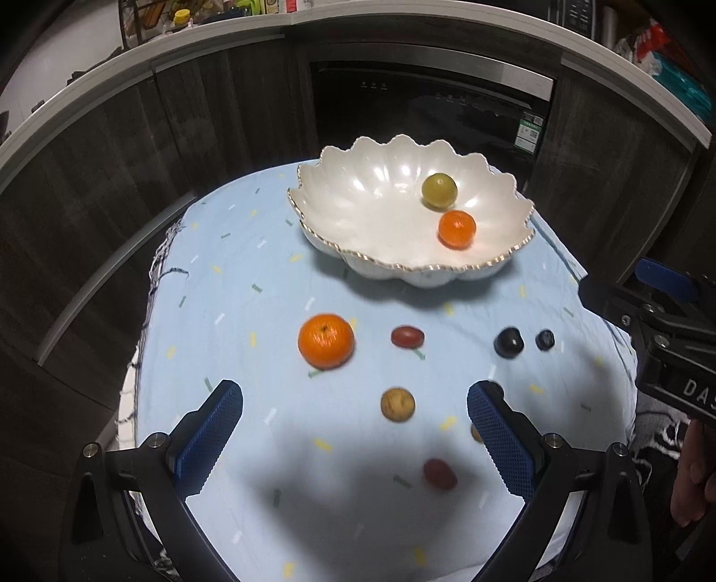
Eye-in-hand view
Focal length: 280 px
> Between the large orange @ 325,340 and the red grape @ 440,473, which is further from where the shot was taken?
the large orange
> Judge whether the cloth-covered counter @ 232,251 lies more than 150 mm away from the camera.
yes
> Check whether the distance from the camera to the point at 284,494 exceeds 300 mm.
no
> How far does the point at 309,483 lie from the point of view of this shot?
171 mm
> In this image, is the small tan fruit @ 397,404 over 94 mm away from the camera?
yes
